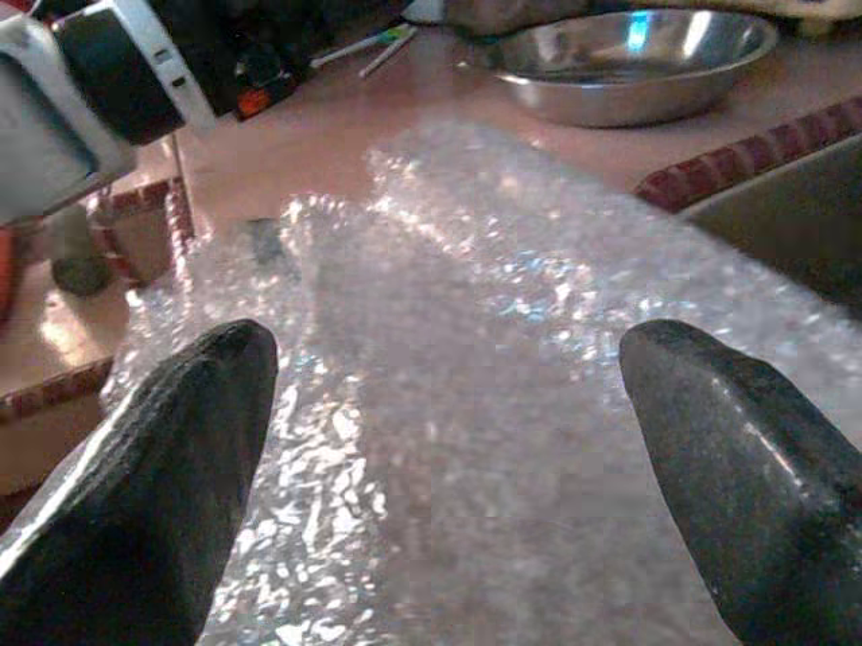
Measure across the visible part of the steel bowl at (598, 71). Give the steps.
Physical size ~ 13.7 cm
Endpoints: (505, 82), (766, 53)
Size in the image = sqrt((766 - 505)**2 + (82 - 53)**2) = 263 px
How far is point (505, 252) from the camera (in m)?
0.171
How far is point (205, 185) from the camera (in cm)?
36.1
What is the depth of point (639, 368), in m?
0.091
